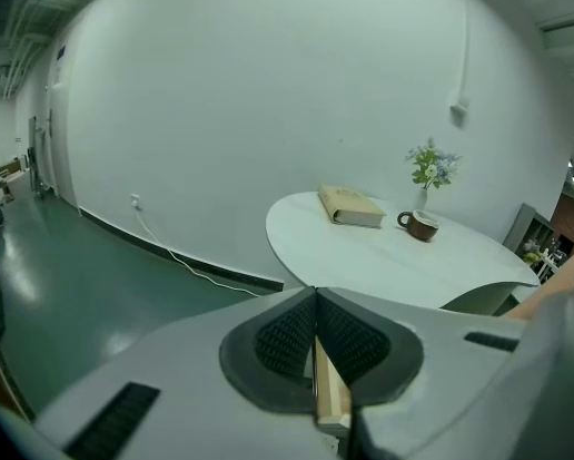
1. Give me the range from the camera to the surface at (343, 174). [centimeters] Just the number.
68.6
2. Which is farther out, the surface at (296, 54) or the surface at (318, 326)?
surface at (296, 54)
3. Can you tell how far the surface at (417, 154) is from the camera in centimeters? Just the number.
46.3
